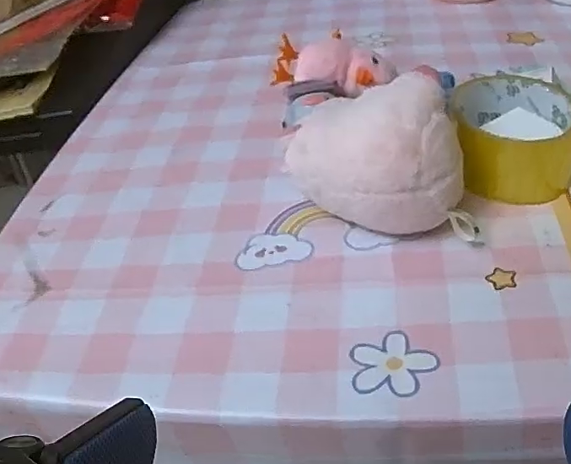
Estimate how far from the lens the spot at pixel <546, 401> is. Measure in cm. 25 cm
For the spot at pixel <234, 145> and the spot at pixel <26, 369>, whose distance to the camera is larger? the spot at pixel <234, 145>
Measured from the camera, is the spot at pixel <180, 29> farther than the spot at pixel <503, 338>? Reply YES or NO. YES
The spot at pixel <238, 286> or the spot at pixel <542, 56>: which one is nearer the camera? the spot at pixel <238, 286>
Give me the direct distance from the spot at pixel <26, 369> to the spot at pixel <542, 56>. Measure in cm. 47 cm
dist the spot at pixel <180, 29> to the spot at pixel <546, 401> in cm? 57 cm
